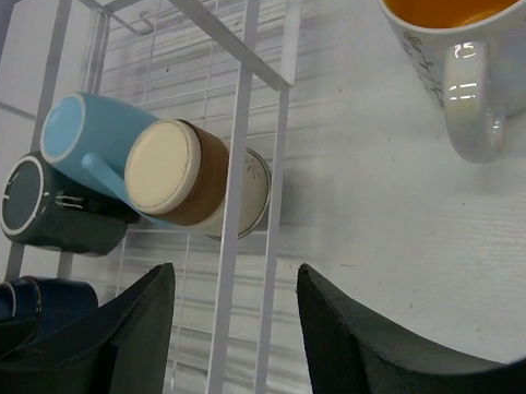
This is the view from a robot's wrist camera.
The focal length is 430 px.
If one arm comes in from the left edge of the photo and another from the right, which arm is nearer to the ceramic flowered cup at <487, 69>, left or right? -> Right.
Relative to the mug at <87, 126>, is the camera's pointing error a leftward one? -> No.
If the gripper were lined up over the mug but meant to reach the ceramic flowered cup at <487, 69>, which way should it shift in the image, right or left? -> Right.
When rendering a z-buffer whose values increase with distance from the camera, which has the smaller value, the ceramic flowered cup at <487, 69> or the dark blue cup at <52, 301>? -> The ceramic flowered cup.
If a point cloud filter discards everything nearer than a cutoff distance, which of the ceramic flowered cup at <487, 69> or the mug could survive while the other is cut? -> The mug.
